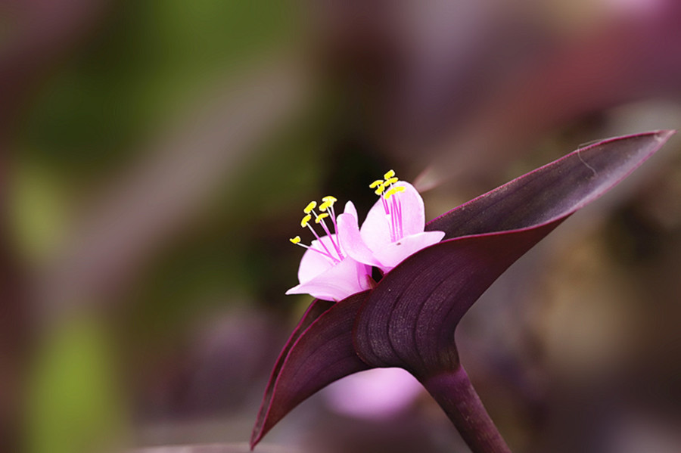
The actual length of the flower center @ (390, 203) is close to 1.1 cm.
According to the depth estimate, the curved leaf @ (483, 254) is 11.7 cm from the camera.
